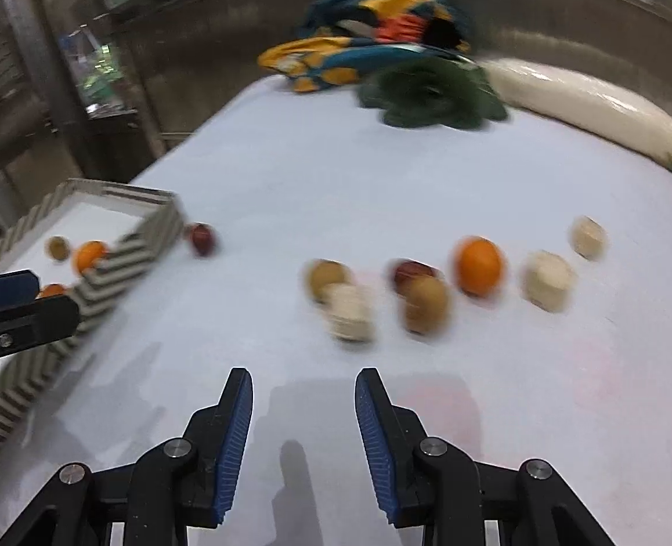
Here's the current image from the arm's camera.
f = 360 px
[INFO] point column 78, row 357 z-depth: 19.4 centimetres
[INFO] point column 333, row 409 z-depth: 16.0 centimetres
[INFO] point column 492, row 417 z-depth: 14.6 centimetres
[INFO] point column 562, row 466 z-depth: 12.2 centimetres
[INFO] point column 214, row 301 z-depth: 21.6 centimetres
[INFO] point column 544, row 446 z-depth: 13.1 centimetres
